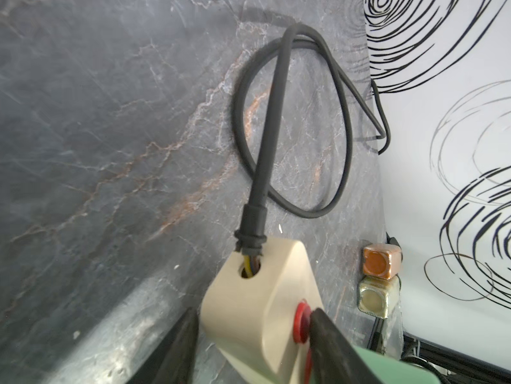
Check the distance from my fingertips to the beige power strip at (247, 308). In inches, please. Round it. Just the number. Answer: 1
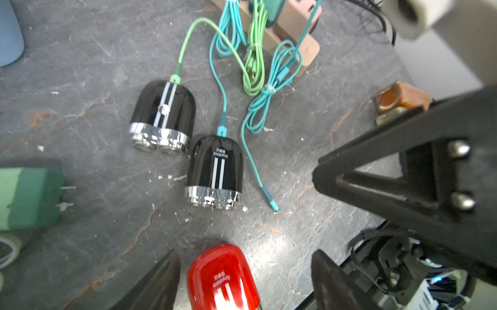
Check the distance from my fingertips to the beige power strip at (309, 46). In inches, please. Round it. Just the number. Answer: 11
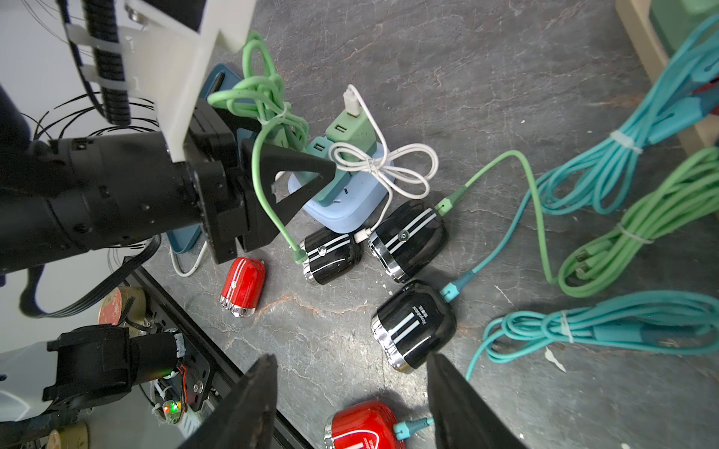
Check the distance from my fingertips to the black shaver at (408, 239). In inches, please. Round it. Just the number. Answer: 6
